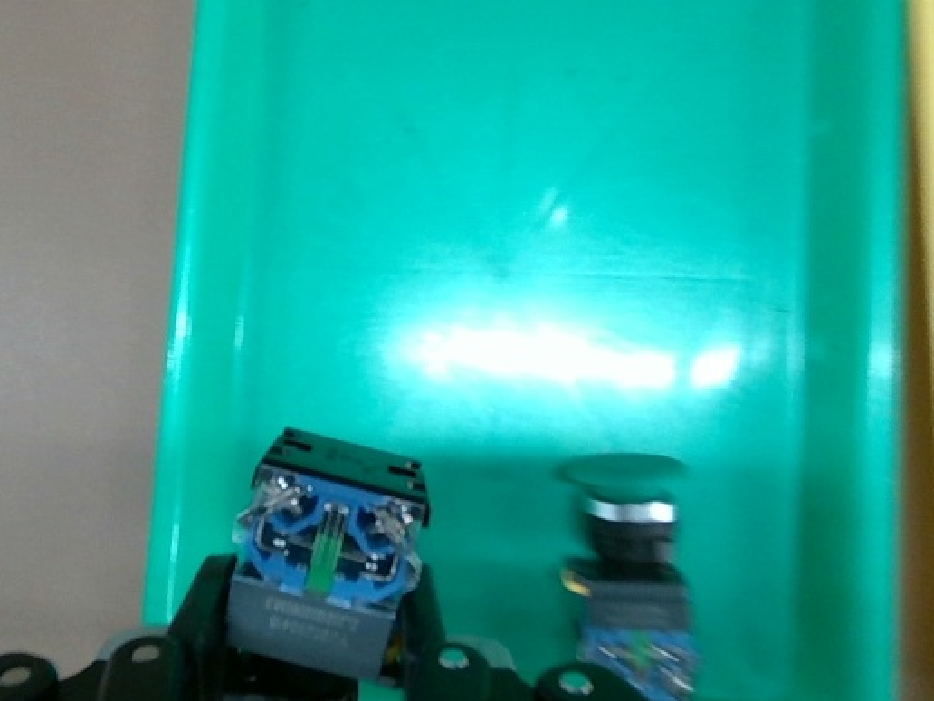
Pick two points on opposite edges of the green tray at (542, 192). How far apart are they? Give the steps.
True size ≈ 25.0 cm
Edges: (172, 333), (898, 346)
Apparent size = √((898 - 172)² + (346 - 333)²) = 726 px
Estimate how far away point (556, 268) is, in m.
0.267
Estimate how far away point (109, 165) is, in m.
0.312
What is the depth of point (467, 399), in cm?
27.0
